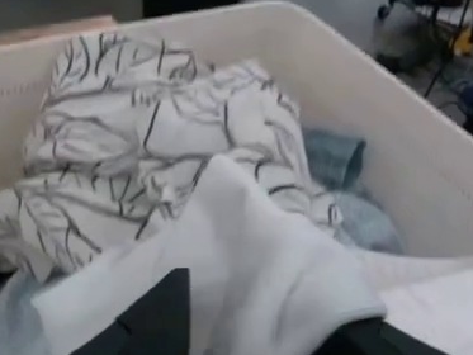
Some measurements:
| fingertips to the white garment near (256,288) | 13 mm |
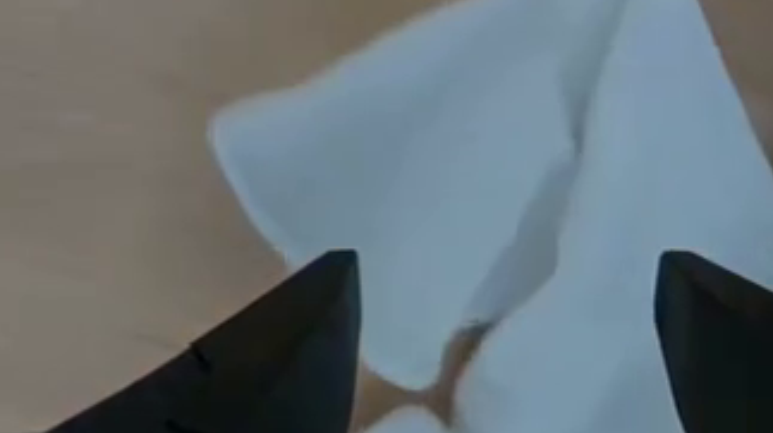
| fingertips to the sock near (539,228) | 60 mm |
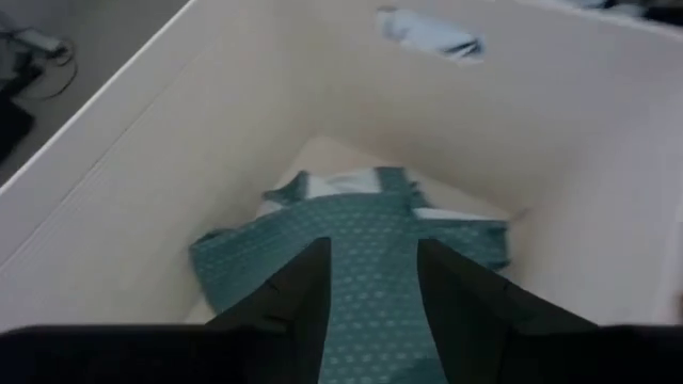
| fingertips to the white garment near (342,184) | 193 mm |
